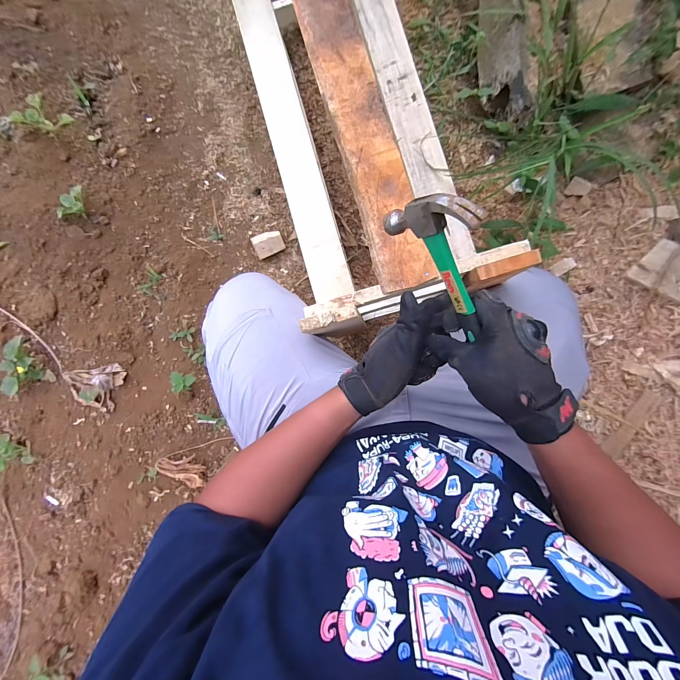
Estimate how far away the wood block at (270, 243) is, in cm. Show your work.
Edges: (253, 250), (282, 238)
Actual span ≈ 9.1 cm
Apparent span = √((282 - 253)² + (250 - 238)²) = 31 px
Focal length ≈ 300 px
Distance from the camera = focal length · actual span / apparent span = 300 · 9.1 / 31 = 88.1 cm
